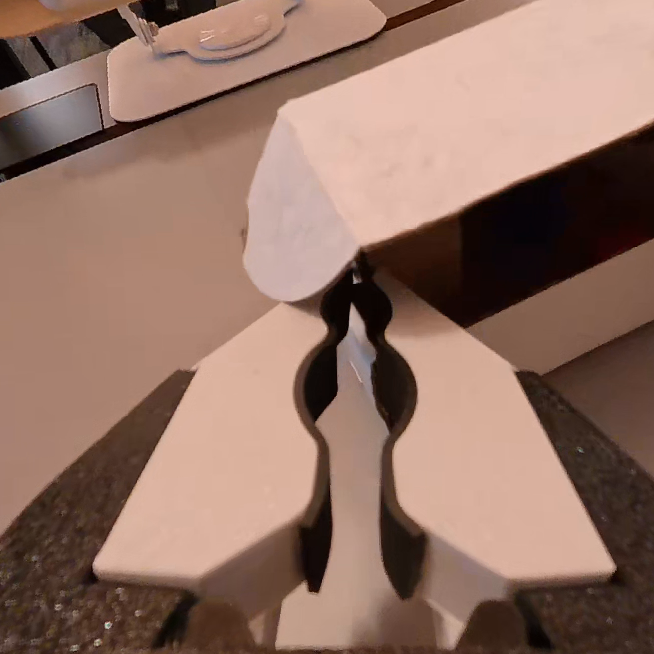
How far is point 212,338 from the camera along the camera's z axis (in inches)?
9.96

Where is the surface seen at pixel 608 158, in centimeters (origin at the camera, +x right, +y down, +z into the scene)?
(10.6, -6.3, 19.4)

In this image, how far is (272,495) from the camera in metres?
0.074

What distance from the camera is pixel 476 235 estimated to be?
0.180 meters

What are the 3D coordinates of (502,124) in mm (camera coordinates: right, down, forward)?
(35, -40, 105)

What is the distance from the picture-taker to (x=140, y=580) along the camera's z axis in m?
0.065

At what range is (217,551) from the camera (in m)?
0.068

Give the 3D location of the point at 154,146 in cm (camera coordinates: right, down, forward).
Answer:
(-11.9, -12.6, 38.3)

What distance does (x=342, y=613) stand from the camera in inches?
6.53

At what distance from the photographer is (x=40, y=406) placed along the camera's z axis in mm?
252

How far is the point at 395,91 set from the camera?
11.5 centimetres

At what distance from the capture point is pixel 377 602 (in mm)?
165
